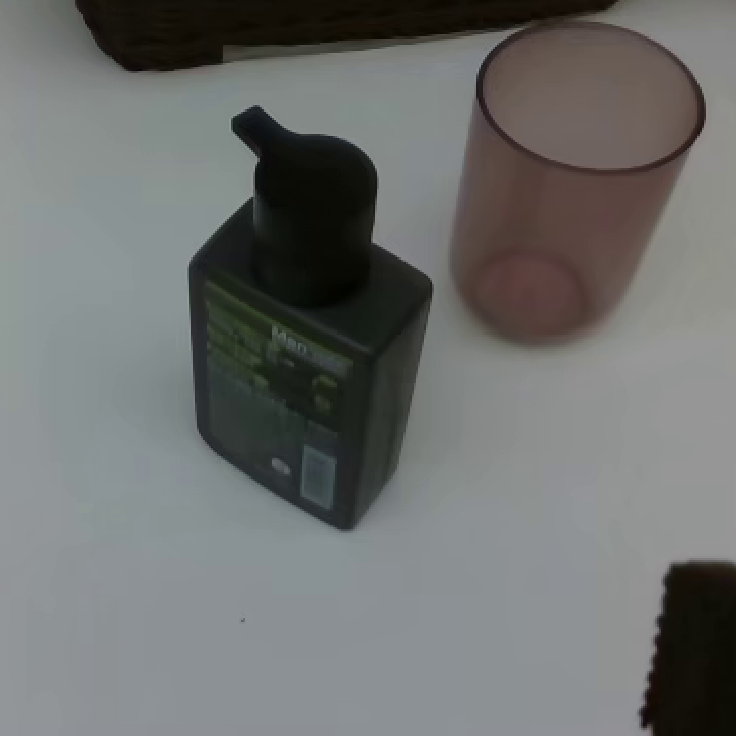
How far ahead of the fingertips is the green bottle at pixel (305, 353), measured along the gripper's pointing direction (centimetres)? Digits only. 19.8
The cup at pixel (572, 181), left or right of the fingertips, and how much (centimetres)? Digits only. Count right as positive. +10.2
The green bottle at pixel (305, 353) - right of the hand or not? yep
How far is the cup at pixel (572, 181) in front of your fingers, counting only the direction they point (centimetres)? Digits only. 24.5
